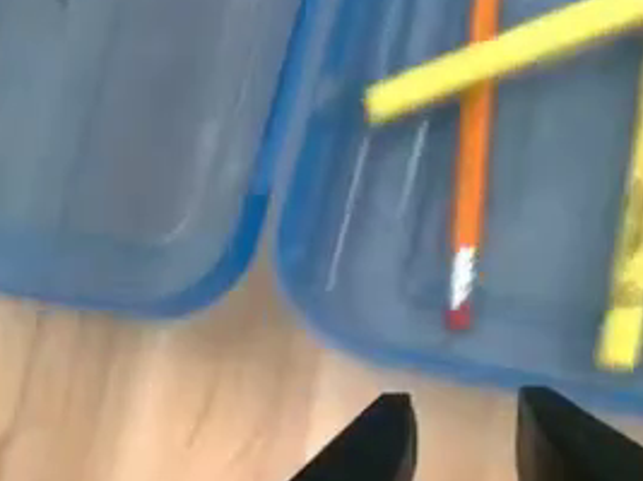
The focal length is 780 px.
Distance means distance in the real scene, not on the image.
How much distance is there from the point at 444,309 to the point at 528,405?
0.325 feet

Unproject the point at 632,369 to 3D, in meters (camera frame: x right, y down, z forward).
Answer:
(0.074, 0.031, 0.179)

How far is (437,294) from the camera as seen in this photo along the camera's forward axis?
0.20 m

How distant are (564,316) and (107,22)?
0.15 m

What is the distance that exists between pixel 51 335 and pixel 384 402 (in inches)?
5.27

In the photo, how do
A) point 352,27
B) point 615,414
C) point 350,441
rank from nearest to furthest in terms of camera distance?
point 350,441 < point 615,414 < point 352,27

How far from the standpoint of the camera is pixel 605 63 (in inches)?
8.40

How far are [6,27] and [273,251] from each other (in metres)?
0.12

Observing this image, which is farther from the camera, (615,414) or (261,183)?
(261,183)

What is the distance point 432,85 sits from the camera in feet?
0.68

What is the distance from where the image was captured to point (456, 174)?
0.21 metres

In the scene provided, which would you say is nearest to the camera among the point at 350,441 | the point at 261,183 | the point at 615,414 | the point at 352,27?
the point at 350,441

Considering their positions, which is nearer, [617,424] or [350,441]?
[350,441]

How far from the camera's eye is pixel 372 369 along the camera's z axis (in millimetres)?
194

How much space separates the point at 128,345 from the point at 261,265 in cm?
4.0

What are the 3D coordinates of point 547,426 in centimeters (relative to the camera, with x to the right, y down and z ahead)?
(2.7, 2.2, 8.8)

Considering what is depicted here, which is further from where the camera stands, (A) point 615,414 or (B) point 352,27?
(B) point 352,27

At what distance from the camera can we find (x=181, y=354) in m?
0.20

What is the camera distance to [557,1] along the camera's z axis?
8.73 inches

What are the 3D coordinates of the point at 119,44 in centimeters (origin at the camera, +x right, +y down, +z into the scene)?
(-5.7, -5.6, 23.4)

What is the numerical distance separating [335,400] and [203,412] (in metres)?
0.03

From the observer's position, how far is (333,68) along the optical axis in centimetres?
21.9

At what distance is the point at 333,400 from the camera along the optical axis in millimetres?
193
